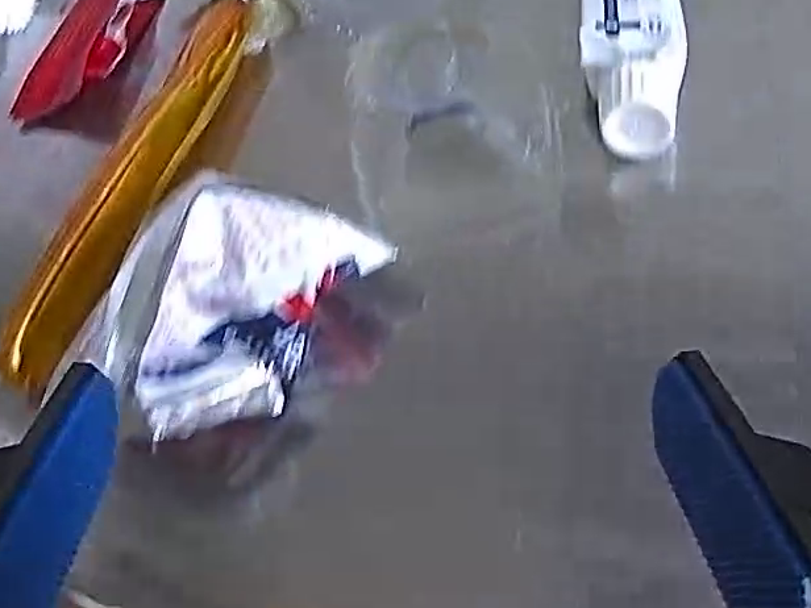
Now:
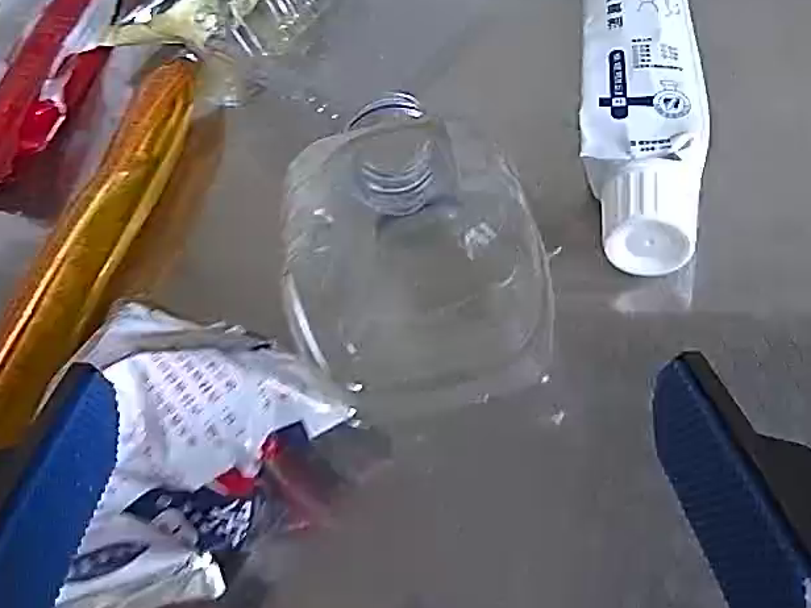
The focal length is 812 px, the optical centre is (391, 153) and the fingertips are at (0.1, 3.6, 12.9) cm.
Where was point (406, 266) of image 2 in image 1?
[433, 155]
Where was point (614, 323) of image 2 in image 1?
[609, 201]
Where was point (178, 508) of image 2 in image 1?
[243, 338]
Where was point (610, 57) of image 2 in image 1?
out of view
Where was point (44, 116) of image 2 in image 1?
[106, 50]
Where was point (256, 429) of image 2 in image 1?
[317, 258]
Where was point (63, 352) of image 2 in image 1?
[123, 246]
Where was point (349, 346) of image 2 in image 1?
[388, 211]
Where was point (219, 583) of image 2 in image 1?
[279, 401]
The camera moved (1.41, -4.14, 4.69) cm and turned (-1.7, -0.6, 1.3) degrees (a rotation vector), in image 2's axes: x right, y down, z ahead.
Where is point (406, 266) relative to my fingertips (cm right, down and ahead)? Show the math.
Same point in image 1: (433, 155)
Lens distortion: small
With the camera's turn undone = (433, 155) rotated by (1.7, 0.6, -1.3) degrees = (441, 130)
Parallax in y = 130 − 266 = -136 px
Pixels from centre = 130 − 153 = -23 px
Depth = (focal length × move down − pixels from centre × move ahead) ÷ parallax = (812 × (-4.14) − (-23) × 4.69) ÷ (-136) = (-3361.68 − (-107.87)) ÷ (-136) = -3253.81 ÷ (-136) = 23.9 cm
Right of the camera = (x − centre x) × depth ÷ focal length = (406 − 391) × 23.9 ÷ 812 = 0.4 cm
Down from the camera = (y − centre y) × depth ÷ focal length = (266 − 153) × 23.9 ÷ 812 = 3.3 cm
From the fingertips = (right, down, depth) − fingertips = (0.4, 3.3, 23.9) − (0.1, 3.6, 12.9) = (0.3, -0.3, 11.0) cm
Between the fingers? no
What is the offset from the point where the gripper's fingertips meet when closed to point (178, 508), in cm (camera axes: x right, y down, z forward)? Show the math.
Same point in image 1: (243, 338)
Lens distortion: too large to triangulate
Depth ≈ 18.0 cm
Right of the camera ≈ -5.2 cm
Down from the camera ≈ 8.7 cm
From the fingertips = (right, down, depth) − fingertips = (-5.2, 8.7, 18.0) − (0.1, 3.6, 12.9) = (-5.3, 5.1, 5.1) cm
Between the fingers? no
